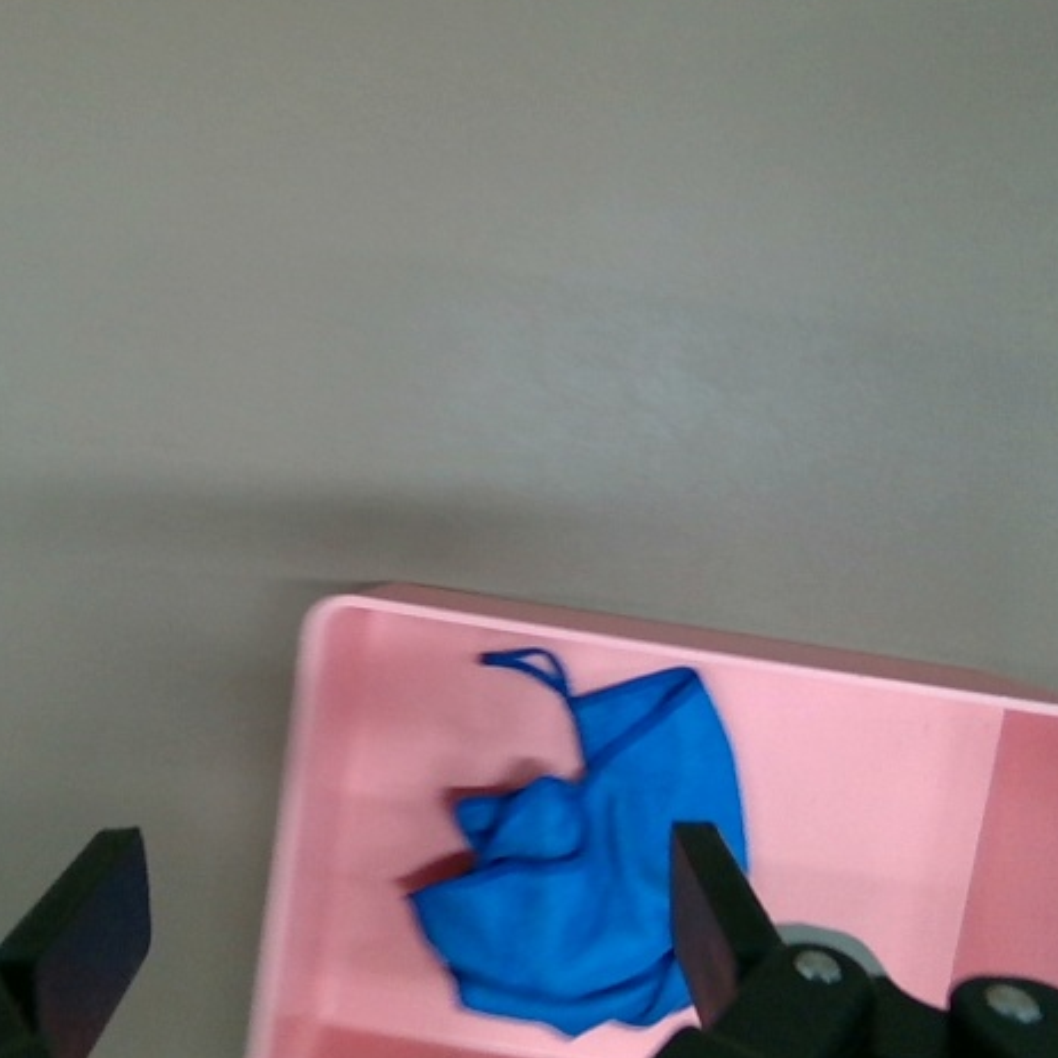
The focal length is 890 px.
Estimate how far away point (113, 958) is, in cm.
13.5
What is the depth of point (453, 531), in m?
0.416
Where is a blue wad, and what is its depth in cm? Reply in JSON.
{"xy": [608, 871], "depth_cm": 38.7}
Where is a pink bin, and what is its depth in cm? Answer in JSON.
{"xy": [871, 764], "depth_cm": 41.6}
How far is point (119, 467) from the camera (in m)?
0.416
